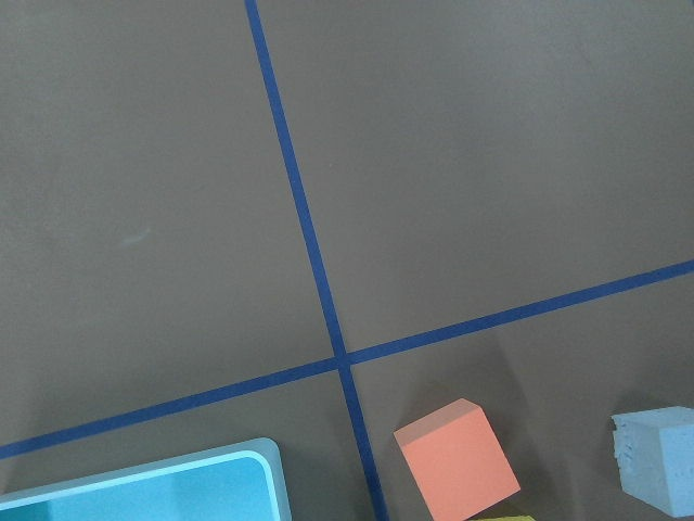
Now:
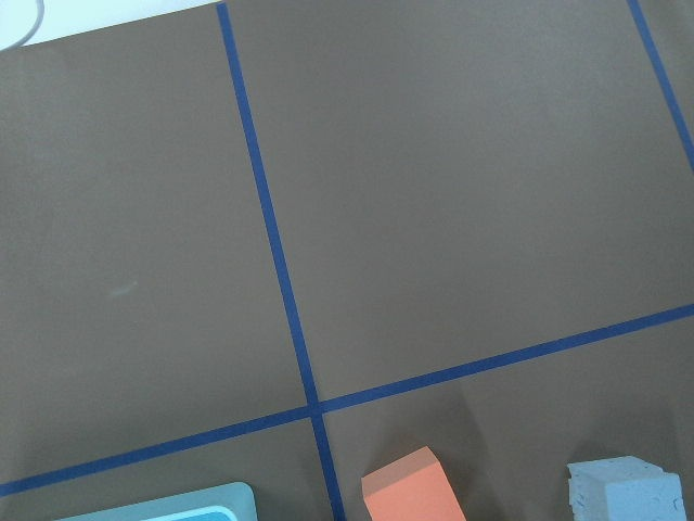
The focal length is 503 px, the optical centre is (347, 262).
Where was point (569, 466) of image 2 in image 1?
[614, 417]
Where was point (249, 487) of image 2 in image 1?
[275, 443]
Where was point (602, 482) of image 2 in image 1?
[655, 428]
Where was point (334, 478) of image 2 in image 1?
[364, 432]
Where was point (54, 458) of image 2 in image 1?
[65, 416]
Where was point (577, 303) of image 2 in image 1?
[618, 247]
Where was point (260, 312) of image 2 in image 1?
[282, 259]
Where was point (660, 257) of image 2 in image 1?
out of view
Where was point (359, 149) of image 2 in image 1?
[384, 88]
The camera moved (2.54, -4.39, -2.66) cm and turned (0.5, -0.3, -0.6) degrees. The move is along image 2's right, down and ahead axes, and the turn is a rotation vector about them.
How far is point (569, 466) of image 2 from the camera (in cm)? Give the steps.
In image 1: (614, 417)
Lens distortion: small
Without the rotation = (614, 417) rotated by (-0.5, 0.3, 0.6) degrees = (616, 425)
Disparity in x = 616 − 569 = 47 px
Pixels from centre = 616 − 347 = 269 px
Depth = (focal length × move right − pixels from centre × move ahead) / disparity = (503 × 2.54 − 269 × (-2.66)) / 47 = (1277.62 − (-715.54)) / 47 = 1993.16 / 47 = 42.4 cm
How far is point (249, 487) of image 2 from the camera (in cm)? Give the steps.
In image 1: (275, 443)
Lens distortion: small
Without the rotation = (275, 443) rotated by (-0.5, 0.3, 0.6) degrees = (276, 447)
Disparity in y = 447 − 487 = -40 px
Pixels from centre = 447 − 262 = 185 px
Depth = (focal length × move down − pixels from centre × move ahead) / disparity = (503 × (-4.39) − 185 × (-2.66)) / (-40) = (-2208.17 − (-492.1)) / (-40) = -1716.07 / (-40) = 42.9 cm
